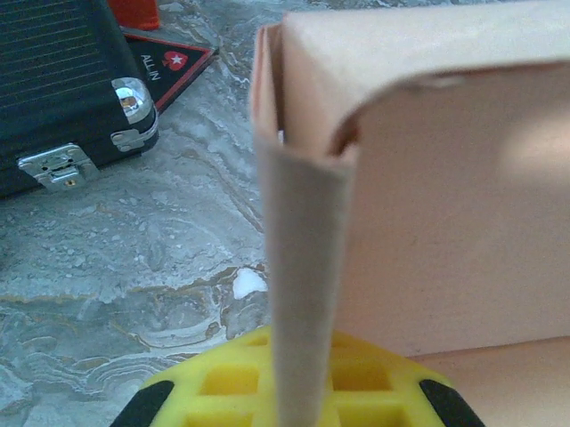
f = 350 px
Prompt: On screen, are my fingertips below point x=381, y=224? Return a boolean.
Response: true

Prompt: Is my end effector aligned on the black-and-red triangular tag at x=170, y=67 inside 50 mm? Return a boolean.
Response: false

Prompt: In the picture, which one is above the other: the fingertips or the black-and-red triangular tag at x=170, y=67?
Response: the black-and-red triangular tag at x=170, y=67

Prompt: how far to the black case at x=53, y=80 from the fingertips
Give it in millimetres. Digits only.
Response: 154

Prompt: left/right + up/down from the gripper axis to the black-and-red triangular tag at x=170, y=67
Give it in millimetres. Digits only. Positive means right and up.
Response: -82, 60

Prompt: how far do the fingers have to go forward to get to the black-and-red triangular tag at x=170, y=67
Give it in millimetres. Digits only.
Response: 180

